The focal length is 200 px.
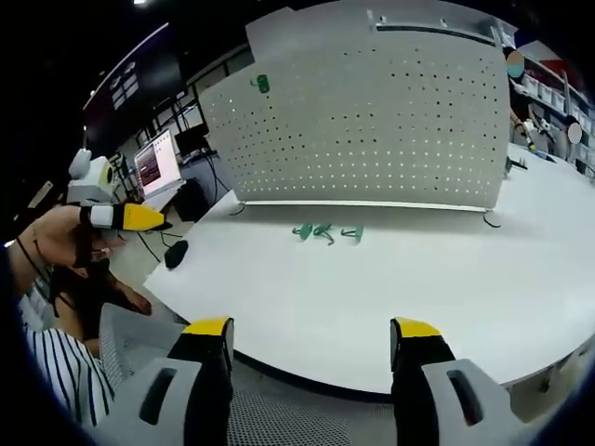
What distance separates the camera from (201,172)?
229.9cm

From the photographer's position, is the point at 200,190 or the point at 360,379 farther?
the point at 200,190

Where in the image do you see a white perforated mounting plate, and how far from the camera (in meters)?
[372,121], 0.316 meters

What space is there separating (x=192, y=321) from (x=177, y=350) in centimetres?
29.8

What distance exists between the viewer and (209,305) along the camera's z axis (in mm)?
314

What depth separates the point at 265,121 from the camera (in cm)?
38.9

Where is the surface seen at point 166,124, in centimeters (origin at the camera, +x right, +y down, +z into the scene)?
(-401.2, -291.6, 387.6)

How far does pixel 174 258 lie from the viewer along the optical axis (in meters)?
0.430

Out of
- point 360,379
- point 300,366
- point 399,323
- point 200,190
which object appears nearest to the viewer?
point 399,323

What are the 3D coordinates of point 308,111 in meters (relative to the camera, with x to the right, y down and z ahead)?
(-0.002, -0.236, 0.346)

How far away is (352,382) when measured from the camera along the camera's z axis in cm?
17.4

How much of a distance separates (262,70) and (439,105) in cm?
35.4

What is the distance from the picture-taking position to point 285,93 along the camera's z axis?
0.332 meters

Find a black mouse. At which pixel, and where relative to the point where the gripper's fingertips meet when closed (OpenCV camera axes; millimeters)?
(177, 251), offset (-373, 8, 321)

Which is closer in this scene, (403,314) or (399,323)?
(399,323)

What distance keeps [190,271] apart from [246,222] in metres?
0.201

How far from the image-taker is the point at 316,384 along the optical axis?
0.189m

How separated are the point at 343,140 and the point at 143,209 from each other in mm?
359

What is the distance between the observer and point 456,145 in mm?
273
